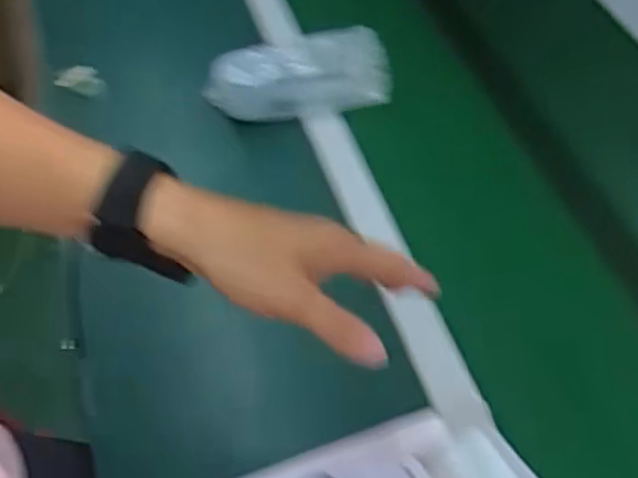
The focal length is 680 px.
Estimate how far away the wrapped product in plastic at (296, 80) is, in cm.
83.6
